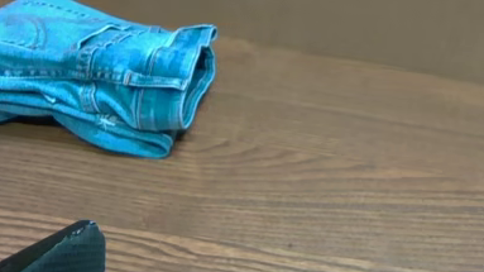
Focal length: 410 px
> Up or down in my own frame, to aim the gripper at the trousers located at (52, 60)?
down
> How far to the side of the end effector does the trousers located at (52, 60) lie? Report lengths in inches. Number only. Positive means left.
+8.5
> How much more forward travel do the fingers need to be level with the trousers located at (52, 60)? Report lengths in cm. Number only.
25.8
